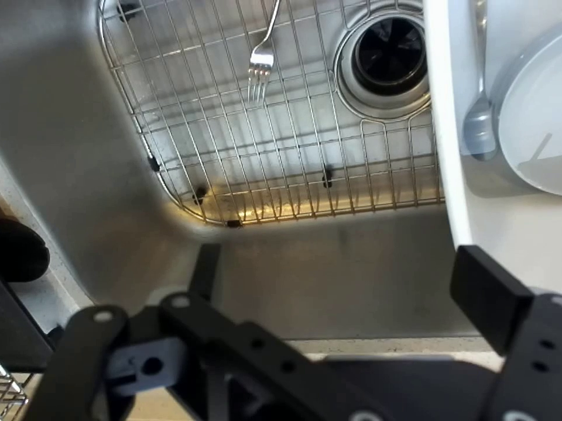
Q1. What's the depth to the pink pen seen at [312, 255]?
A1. not in frame

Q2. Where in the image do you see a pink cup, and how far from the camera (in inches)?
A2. no pink cup in view

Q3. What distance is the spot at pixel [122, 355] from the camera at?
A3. approximately 4.0 in

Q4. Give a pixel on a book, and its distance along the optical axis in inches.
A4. can't see any book

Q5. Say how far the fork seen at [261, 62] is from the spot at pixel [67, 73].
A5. approximately 8.7 in

